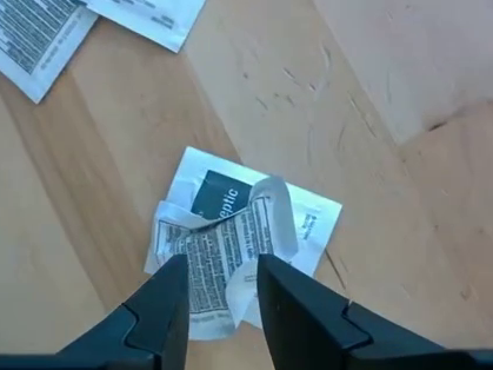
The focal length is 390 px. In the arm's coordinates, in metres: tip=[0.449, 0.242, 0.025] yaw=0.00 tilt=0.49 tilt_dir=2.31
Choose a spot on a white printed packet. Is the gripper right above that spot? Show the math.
White printed packet: pixel (27, 34)
Going straight down, the gripper lands at: (243, 266)
Error right in the image ≈ -0.090 m
Error up in the image ≈ 0.089 m
Image right, in the arm's axes = (cos(yaw), sin(yaw)) = (cos(0.00), sin(0.00)) = (1.000, 0.000)
Image up, in the arm's axes = (-sin(yaw), cos(yaw)) = (0.000, 1.000)
Move = error right * image right + error up * image up = -0.090 * (1.000, 0.000) + 0.089 * (0.000, 1.000) = (-0.090, 0.089) m
Target = tip + move = (0.449, 0.242) + (-0.090, 0.089) = (0.359, 0.331) m
Distance to move = sqrt((-0.090)^2 + 0.089^2) = 0.127 m
Lined up (within 0.02 m)? 0.127 >= 0.02, so no
